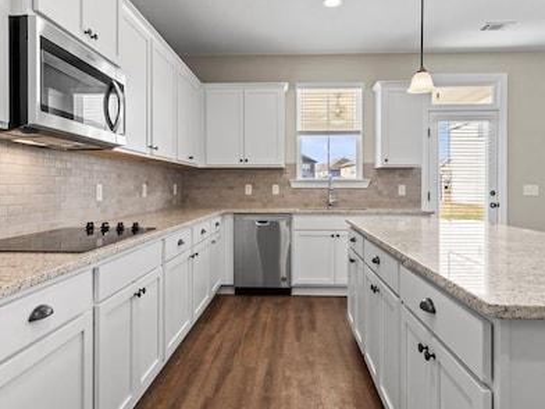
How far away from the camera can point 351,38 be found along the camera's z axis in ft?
14.3

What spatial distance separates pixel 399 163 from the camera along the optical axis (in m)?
4.62

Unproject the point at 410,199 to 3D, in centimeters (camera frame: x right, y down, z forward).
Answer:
(164, -6, 487)

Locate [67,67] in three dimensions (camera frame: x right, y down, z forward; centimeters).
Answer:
(-83, -55, 166)

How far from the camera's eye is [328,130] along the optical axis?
16.1 feet

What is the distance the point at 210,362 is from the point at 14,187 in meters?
1.52

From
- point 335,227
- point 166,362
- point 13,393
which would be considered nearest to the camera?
point 13,393

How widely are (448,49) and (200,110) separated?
2.93 metres

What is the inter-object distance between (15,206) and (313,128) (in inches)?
137

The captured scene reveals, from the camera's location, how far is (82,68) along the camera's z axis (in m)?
1.78

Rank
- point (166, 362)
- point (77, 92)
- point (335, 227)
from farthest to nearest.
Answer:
point (335, 227) → point (166, 362) → point (77, 92)

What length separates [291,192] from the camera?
4.98 meters

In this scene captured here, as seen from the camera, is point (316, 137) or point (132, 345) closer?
point (132, 345)

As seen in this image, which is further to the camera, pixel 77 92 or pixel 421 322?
pixel 77 92

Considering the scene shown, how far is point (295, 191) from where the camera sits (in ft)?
16.3

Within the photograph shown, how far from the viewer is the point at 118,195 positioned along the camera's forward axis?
10.8 ft

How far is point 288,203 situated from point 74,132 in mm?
3417

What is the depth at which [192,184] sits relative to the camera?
16.5 ft

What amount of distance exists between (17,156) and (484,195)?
468 cm

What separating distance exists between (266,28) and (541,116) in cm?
337

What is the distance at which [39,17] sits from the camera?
1476 mm

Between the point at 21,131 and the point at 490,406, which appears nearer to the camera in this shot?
the point at 490,406

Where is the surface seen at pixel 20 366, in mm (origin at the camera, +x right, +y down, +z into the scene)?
(-675, 432, 1127)
